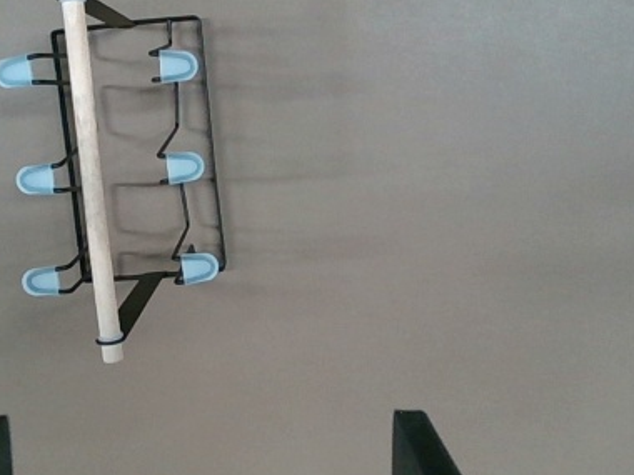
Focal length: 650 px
Find the distance between the surface at (85, 165) and the camera. Report lengths in centimeters. Number only.
38.7
How far off is the surface at (324, 29) from whoever took this picture, in centimeters? Number only.
55.0
Which is nearest the camera out of the surface at (192, 65) and the surface at (606, 195)?
surface at (192, 65)
Can you tell how far the surface at (481, 105) is from the camera, in centimeters? Number only.
57.7
